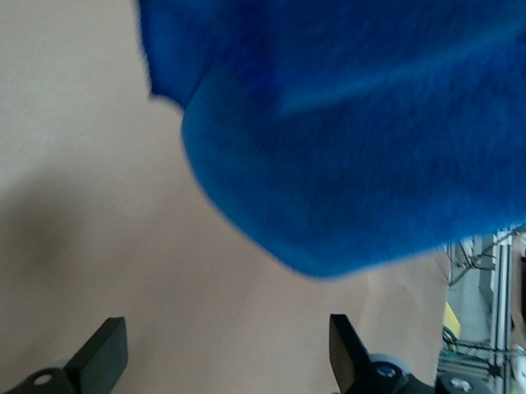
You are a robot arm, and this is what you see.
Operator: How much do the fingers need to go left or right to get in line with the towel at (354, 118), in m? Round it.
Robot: Right 0.05 metres.
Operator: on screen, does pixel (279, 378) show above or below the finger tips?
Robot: Below.
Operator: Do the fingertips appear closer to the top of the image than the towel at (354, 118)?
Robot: No.
